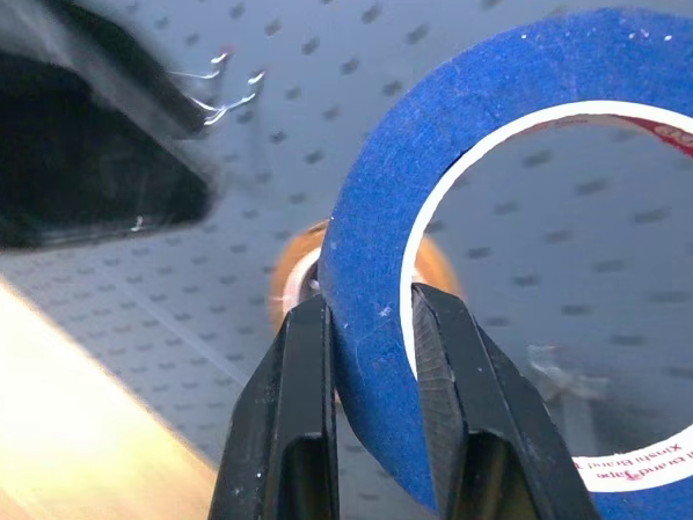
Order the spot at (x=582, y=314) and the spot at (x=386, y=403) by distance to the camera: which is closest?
the spot at (x=386, y=403)
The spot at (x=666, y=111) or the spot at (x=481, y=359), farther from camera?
the spot at (x=666, y=111)
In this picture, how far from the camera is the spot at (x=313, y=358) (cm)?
7.5 cm
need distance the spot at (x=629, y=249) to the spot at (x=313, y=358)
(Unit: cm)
16.9 cm
